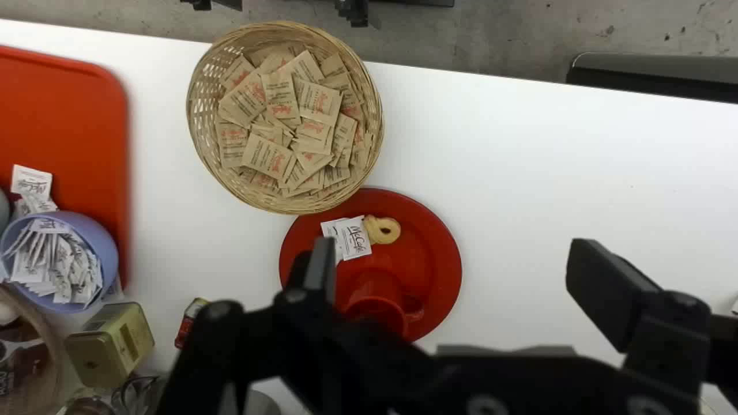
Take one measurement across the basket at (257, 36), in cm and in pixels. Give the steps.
Real span ≈ 22.0 cm
Opposite edges: (190, 130), (381, 106)
Span in pixels = √((381 − 190)² + (130 − 106)²) = 193 px
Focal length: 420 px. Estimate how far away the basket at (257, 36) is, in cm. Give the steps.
Depth = focal length × real span / span in pixels = 420 × 22.0 / 193 = 47.9 cm
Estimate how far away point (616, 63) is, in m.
1.07
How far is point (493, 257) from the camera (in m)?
0.60
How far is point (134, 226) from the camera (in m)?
0.63
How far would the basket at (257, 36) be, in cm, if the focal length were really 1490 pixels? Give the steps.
Depth = focal length × real span / span in pixels = 1490 × 22.0 / 193 = 169.8 cm
